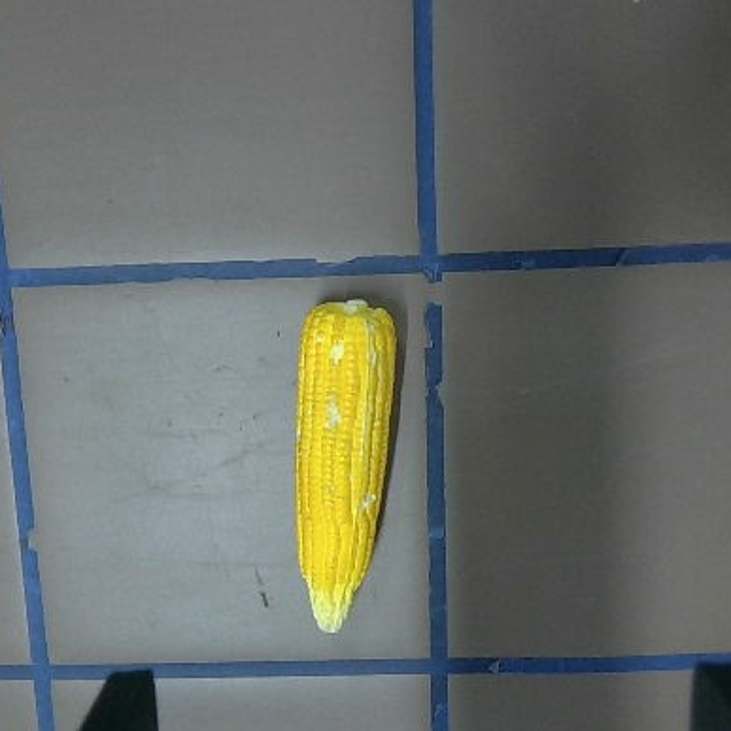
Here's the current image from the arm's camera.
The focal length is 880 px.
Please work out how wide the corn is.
4.7 centimetres
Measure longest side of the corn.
18.2 centimetres
